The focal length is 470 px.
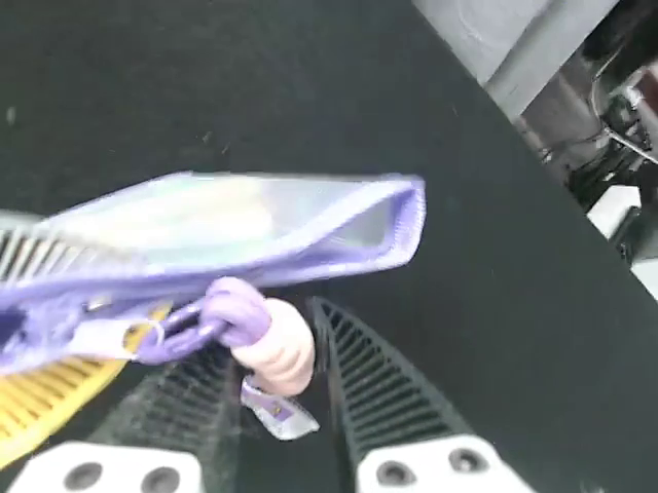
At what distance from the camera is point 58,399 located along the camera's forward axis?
13.5cm

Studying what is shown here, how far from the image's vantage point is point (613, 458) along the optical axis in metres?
0.365

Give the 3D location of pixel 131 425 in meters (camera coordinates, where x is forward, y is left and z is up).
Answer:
(0.084, 0.034, -0.033)

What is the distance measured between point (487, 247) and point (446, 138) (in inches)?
3.84

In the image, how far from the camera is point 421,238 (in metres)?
0.368

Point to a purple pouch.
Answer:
(236, 231)

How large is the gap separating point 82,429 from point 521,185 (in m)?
0.374

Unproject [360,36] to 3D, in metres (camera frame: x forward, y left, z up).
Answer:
(0.393, -0.032, 0.172)

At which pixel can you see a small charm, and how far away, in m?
(269, 344), 0.113 m

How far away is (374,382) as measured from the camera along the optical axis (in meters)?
0.099

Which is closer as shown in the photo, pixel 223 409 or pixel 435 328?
pixel 223 409

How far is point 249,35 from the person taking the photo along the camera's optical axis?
1.204 feet

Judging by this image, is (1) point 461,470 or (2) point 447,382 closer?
(1) point 461,470

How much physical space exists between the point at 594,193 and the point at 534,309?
2.993 feet

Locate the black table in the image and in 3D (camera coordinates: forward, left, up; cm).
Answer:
(207, 82), at (35.0, 8.6, 11.9)

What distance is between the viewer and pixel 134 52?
0.340 meters

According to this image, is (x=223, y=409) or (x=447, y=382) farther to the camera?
(x=447, y=382)

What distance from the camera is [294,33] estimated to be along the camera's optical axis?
37.8 cm

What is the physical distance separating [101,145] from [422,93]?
255 millimetres

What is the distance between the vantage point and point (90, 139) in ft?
1.050
